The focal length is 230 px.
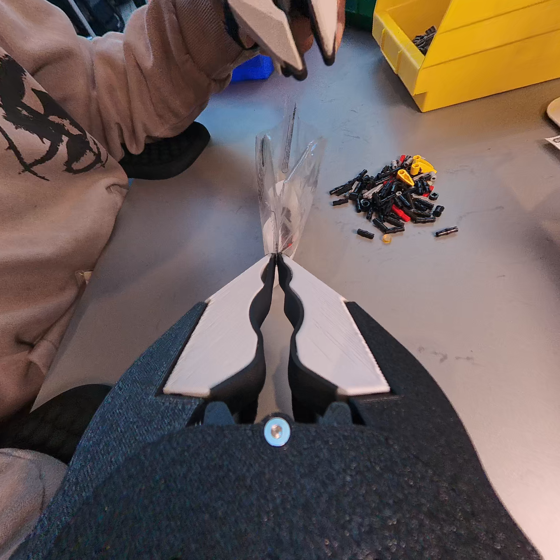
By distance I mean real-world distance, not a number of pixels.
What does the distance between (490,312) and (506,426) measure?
0.073 metres

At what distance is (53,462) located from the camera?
162mm

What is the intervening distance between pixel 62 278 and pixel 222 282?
182mm

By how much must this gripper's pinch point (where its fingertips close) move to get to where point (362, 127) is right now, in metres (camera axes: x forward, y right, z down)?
(0.153, 0.107, -0.184)

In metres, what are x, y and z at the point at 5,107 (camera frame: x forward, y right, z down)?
(0.230, -0.269, -0.169)

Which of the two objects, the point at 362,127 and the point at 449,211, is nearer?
the point at 449,211

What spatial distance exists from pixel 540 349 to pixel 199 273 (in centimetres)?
27.8

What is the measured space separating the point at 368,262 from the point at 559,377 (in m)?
0.136

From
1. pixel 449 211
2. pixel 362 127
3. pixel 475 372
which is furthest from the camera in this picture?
pixel 362 127

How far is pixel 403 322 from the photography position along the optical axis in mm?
180

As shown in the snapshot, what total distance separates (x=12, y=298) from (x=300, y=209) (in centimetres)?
26.9

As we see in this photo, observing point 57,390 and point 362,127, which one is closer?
point 57,390

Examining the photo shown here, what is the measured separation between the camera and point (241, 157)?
33.7cm

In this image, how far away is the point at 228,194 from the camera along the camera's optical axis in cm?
30.3

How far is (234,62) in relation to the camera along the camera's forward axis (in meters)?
0.271

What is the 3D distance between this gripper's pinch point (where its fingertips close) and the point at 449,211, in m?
0.177

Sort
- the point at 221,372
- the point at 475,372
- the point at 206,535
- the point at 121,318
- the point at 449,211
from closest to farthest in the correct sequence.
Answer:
the point at 206,535 → the point at 221,372 → the point at 475,372 → the point at 449,211 → the point at 121,318

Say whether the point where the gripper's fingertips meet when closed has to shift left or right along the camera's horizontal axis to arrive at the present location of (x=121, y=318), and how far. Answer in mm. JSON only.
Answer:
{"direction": "left", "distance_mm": 166}

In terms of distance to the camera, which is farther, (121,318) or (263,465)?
(121,318)

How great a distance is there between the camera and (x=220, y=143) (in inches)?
14.49

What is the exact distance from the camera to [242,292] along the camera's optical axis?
3.98 inches

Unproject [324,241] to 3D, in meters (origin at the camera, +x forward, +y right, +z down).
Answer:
(0.233, 0.044, -0.038)

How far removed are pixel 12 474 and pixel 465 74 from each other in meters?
0.515

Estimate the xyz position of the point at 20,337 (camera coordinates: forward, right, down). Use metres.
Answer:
(0.219, -0.242, 0.053)

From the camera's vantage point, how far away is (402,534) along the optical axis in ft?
0.127

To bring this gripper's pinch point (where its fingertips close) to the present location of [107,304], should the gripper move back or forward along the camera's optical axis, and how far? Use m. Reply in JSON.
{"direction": "forward", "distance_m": 0.107}

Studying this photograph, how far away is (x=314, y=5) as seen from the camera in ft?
0.409
